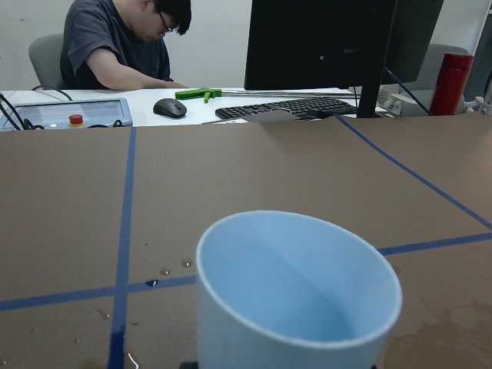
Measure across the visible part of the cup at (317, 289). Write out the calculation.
True size ≈ 7.9 cm
Endpoints: (197, 289), (400, 289)
Size in the image = 400 − 197 = 203 px
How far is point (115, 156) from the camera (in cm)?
51.8
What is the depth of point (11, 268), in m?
0.31
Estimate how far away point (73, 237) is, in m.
0.35
